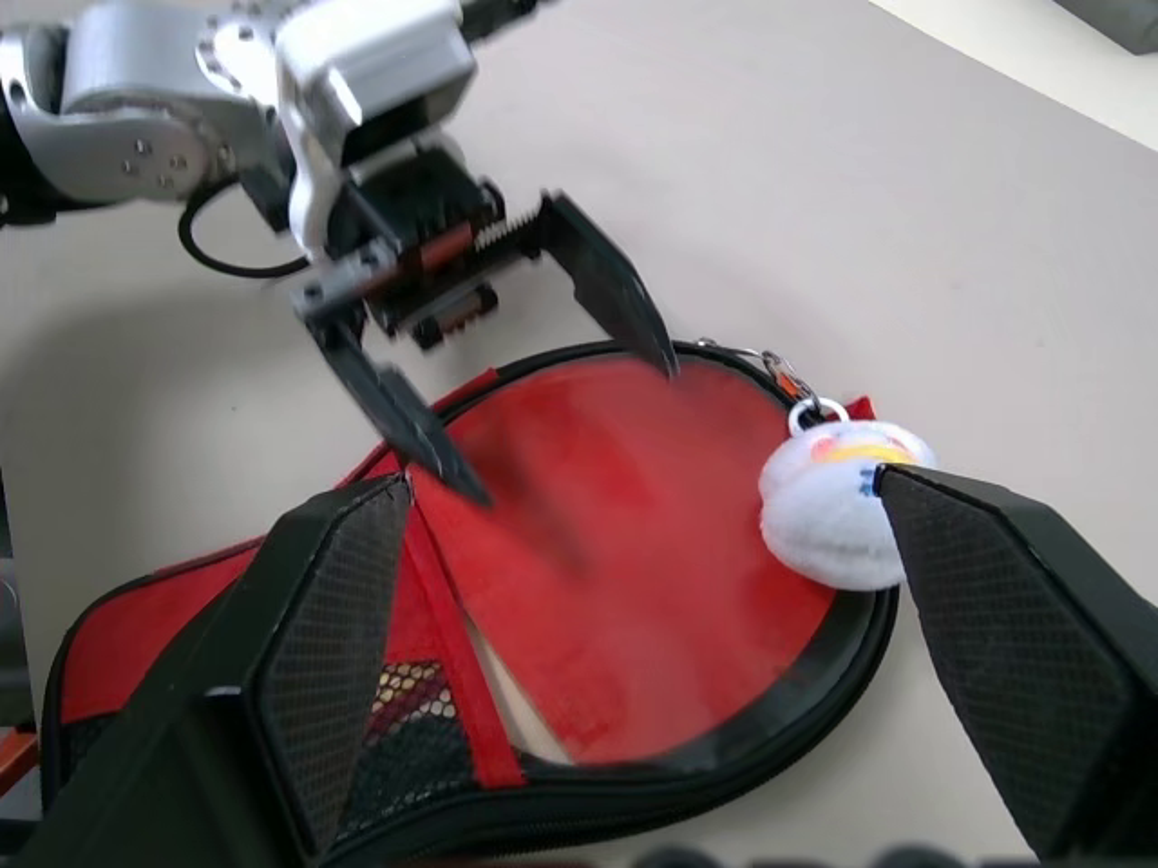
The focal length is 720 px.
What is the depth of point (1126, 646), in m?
0.06
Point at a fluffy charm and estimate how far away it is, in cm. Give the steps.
Pixel: (822, 519)
Edges: (817, 581), (860, 422)
Apparent size = sqrt((860 - 817)^2 + (581 - 422)^2) = 165 px
Real size: about 5.2 cm
Distance from the camera = focal length * real size / apparent size = 720 * 5.2 / 165 = 22.7 cm
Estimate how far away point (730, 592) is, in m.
0.24
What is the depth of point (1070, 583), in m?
0.07
